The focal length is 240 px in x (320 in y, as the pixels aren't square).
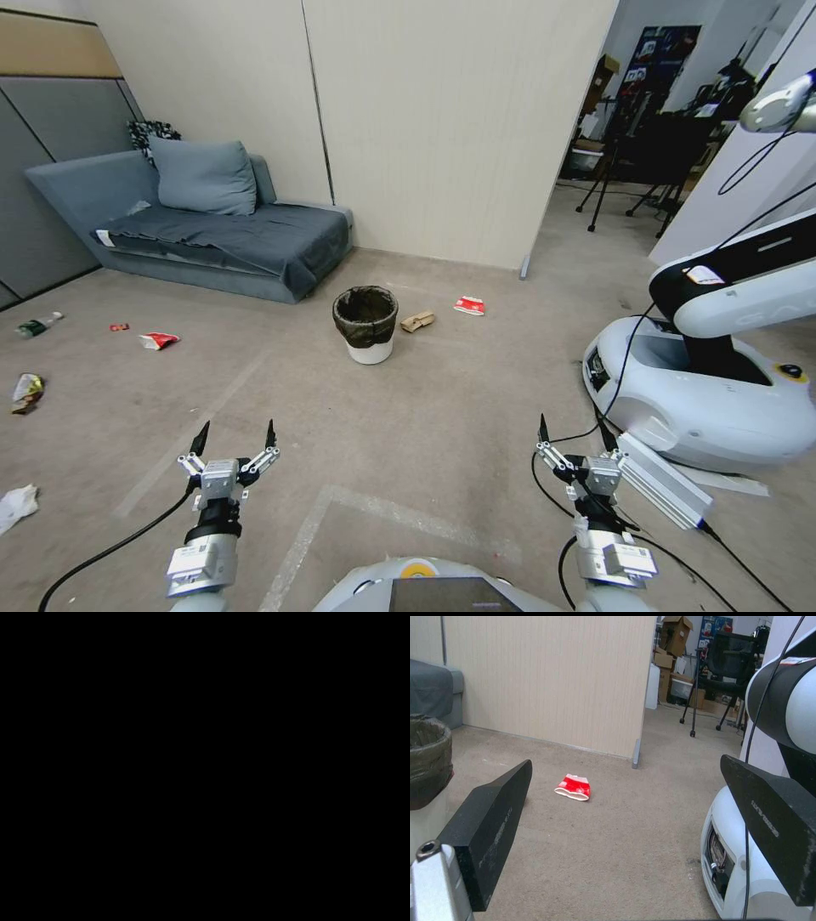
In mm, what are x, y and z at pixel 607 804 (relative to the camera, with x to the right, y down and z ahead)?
(-22, 122, 1085)

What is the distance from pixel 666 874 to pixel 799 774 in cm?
43.5

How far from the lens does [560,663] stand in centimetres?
141.9

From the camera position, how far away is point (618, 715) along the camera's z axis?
1531mm

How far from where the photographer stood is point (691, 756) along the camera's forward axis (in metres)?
1.89

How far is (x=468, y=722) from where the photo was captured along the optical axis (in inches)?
64.14

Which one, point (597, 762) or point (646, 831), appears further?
point (597, 762)

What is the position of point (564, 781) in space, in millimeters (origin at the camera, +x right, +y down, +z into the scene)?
(-228, 46, 1133)

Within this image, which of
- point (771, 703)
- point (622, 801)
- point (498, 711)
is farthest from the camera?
point (498, 711)

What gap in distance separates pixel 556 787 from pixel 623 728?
0.61 meters

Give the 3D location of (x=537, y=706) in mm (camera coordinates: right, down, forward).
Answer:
(-486, -300, 1533)

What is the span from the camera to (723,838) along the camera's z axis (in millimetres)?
660

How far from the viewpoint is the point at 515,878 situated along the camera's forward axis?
2.195 ft

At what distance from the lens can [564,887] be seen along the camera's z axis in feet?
2.23

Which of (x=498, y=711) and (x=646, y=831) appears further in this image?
(x=498, y=711)

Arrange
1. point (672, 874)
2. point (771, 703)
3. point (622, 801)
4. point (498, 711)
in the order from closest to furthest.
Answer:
point (771, 703)
point (672, 874)
point (622, 801)
point (498, 711)

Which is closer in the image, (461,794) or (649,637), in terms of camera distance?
(461,794)

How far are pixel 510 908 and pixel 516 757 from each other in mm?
854

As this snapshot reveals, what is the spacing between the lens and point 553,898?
645mm

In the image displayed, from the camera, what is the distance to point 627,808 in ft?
3.58

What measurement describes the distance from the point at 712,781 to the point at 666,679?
2798 millimetres

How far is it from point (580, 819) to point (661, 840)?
0.33m

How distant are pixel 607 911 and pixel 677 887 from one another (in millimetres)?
249
